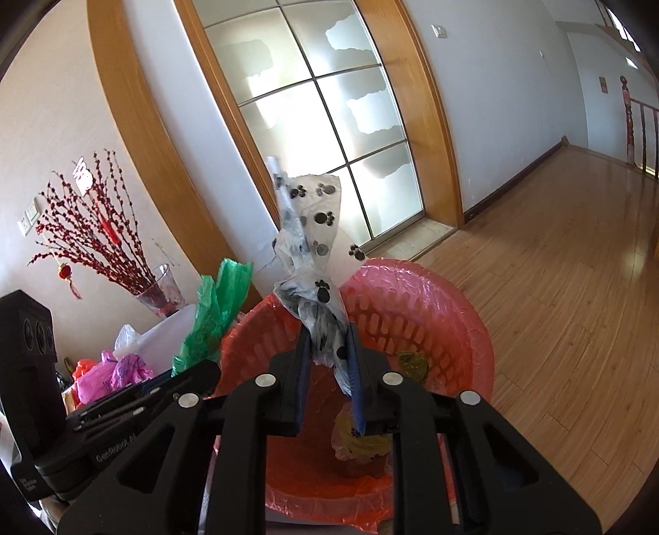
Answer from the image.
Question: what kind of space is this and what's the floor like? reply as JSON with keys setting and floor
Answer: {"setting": "indoor hallway", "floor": "light brown wood-look planks"}

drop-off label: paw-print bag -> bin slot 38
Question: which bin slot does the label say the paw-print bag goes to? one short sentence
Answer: The label says it goes to bin slot 38.

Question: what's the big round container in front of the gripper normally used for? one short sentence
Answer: It's normally used for holding rubbish.

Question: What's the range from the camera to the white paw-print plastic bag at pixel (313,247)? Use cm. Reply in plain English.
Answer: It's roughly 11.8 cm from the lens.

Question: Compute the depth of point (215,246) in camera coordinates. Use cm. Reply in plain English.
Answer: It's about 88.4 cm away.

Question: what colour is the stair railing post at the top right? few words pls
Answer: Reddish brown

